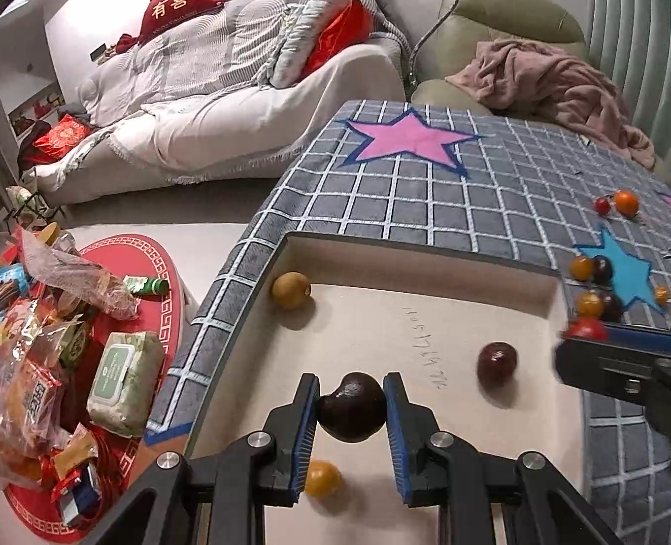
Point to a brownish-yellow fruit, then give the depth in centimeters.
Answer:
[290, 290], 20.1 centimeters

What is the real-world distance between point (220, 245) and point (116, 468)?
3.110 feet

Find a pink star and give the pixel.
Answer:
[410, 137]

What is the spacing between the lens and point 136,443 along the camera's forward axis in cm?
31.4

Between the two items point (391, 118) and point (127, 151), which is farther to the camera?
point (127, 151)

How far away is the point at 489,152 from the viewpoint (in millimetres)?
367

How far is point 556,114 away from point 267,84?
102.6 centimetres

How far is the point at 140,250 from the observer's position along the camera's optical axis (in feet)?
2.034

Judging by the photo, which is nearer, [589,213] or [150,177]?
[589,213]

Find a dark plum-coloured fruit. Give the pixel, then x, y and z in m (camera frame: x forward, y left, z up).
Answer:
(351, 406), at (0.102, -0.005, -0.048)

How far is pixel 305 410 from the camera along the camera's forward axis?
9.2 centimetres

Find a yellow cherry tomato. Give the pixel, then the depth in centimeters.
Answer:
[322,478], 12.2 centimeters

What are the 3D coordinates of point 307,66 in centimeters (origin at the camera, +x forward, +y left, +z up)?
(92.1, 11.2, 75.5)

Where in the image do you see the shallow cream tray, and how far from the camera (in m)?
[427,253], 0.205 m

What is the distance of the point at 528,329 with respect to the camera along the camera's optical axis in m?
0.184

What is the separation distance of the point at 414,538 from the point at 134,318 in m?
0.560

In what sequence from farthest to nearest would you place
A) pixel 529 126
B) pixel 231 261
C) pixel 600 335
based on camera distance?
pixel 529 126, pixel 231 261, pixel 600 335

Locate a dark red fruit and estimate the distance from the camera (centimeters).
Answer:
(496, 360), 15.1 centimeters

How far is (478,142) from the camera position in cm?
39.1

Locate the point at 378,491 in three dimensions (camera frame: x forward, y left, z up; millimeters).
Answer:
(129, -22, -114)

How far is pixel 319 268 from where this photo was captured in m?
0.232

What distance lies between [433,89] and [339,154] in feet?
2.040

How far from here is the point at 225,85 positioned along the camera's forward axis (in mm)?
1283
